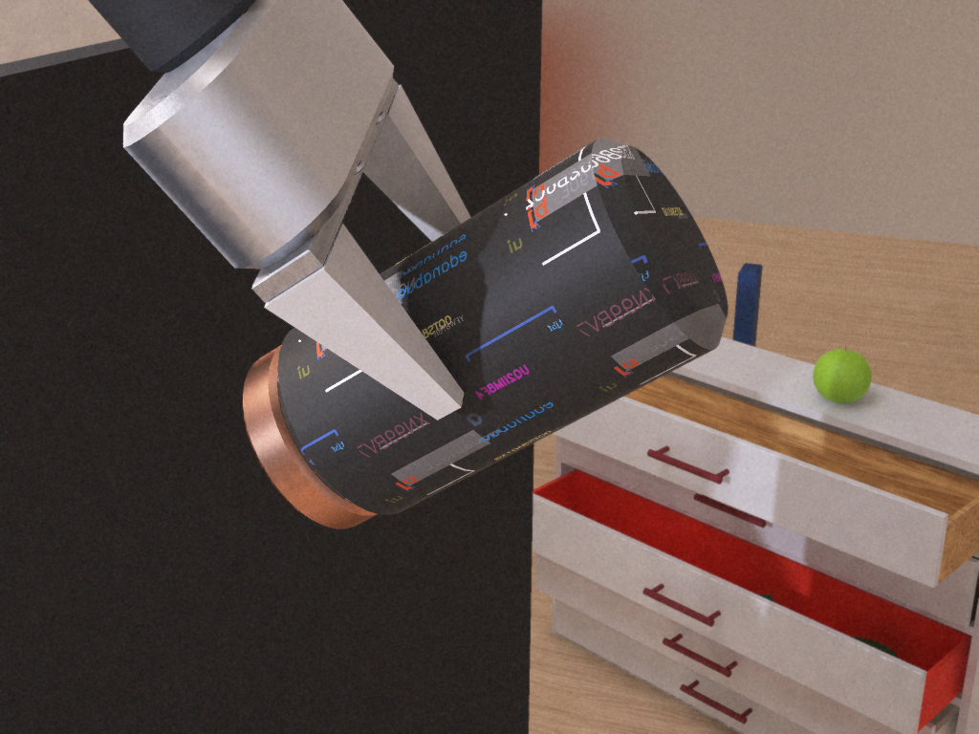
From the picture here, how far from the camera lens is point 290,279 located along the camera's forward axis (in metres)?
0.326

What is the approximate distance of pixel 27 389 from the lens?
510 mm

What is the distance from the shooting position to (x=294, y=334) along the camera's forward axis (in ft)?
1.338

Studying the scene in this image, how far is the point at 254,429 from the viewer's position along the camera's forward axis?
15.85 inches

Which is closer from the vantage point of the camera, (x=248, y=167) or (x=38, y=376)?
(x=248, y=167)

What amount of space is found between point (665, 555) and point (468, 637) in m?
0.922

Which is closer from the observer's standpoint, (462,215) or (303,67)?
(303,67)

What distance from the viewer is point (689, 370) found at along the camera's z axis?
6.521ft

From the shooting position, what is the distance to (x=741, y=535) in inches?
78.85

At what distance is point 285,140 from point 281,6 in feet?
0.172

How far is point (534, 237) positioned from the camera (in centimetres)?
35.8

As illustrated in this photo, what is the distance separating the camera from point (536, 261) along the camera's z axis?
35.6 centimetres

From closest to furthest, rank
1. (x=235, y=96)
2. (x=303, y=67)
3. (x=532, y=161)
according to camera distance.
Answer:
(x=235, y=96), (x=303, y=67), (x=532, y=161)

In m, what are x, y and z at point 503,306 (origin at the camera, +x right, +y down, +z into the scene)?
(0.004, -0.017, 0.360)

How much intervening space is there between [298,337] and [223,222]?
8.7cm

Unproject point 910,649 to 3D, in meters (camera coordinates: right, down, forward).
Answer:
(0.613, 0.411, 1.866)

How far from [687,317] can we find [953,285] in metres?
4.227
